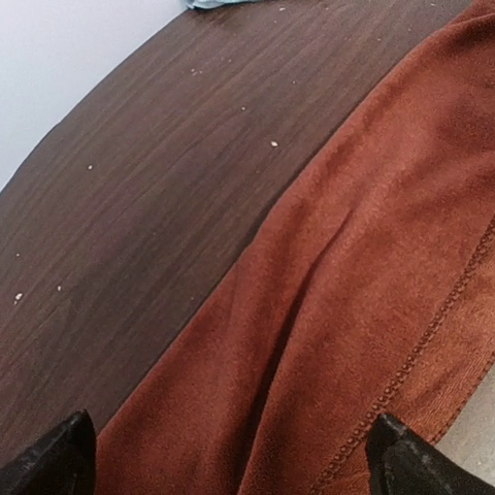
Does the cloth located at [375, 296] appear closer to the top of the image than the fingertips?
yes
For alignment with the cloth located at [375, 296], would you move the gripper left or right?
right
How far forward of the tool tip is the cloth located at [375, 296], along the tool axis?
0.082 m
